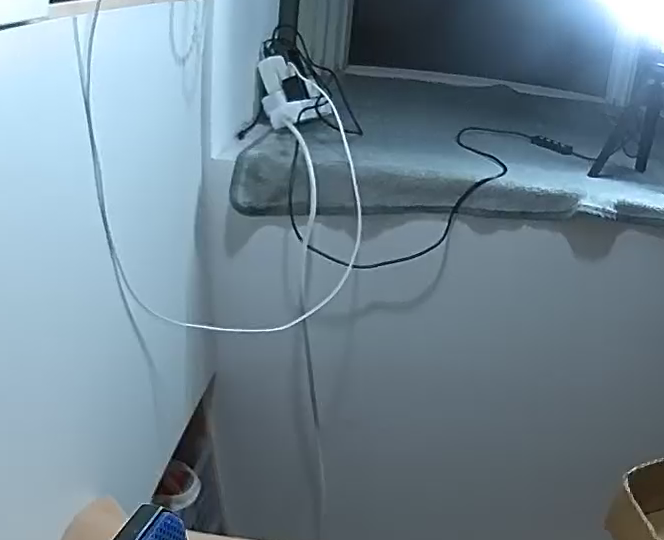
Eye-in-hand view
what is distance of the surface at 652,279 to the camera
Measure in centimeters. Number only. 71.9
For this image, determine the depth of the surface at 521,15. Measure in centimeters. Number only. 132.5
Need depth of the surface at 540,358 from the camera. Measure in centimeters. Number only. 79.3
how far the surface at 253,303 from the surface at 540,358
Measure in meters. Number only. 0.397
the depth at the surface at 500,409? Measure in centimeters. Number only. 83.8
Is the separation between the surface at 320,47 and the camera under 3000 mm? Yes
